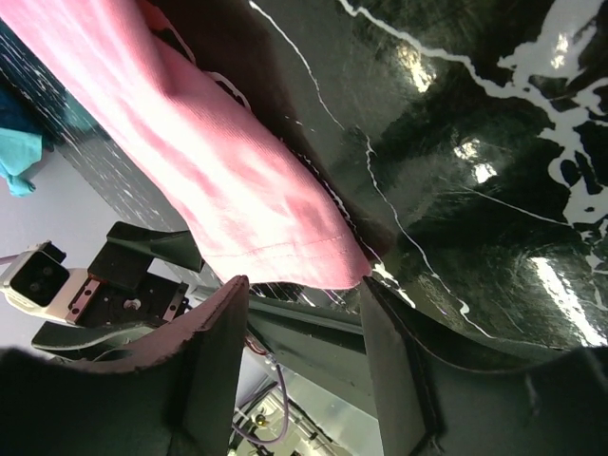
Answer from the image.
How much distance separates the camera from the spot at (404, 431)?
About 8.5 cm from the camera.

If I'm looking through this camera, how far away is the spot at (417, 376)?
Close to 7.4 cm.

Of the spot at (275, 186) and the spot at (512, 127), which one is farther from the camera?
Farther: the spot at (275, 186)

